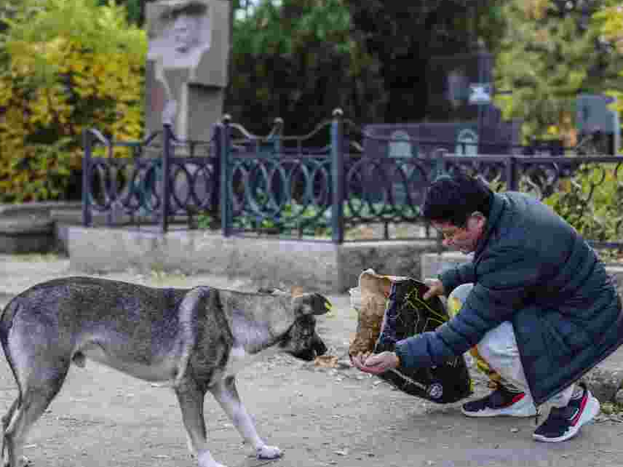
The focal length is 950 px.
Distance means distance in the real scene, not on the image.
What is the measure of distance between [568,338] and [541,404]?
0.48m

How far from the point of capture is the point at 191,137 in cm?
1361

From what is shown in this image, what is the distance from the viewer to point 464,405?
527cm

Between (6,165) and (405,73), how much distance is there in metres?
13.6

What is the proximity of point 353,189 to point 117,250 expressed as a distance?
9.35ft

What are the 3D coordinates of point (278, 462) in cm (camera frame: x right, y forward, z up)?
(-16, 450, -109)

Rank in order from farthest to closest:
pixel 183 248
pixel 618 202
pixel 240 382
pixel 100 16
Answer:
pixel 100 16, pixel 183 248, pixel 618 202, pixel 240 382

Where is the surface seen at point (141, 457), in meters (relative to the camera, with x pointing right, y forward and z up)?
(-0.81, 4.55, -1.07)

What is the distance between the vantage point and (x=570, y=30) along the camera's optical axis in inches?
1214

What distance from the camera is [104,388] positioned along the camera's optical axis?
19.6 ft

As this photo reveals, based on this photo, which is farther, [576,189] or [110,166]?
[110,166]

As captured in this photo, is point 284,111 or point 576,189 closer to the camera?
point 576,189

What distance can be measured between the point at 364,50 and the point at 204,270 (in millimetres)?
15023

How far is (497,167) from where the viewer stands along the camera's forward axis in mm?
10275

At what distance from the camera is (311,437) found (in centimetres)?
492

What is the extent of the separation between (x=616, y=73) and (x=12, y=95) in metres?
19.8

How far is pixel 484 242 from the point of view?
15.1 ft

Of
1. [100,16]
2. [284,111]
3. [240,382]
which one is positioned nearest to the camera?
[240,382]

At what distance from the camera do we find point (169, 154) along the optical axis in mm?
10610

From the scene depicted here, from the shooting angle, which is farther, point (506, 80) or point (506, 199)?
point (506, 80)

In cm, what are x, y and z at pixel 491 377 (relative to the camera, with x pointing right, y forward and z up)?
(98, 517, -78)

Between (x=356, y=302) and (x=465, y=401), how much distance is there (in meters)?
1.07

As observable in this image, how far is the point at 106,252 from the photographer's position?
11.3 meters
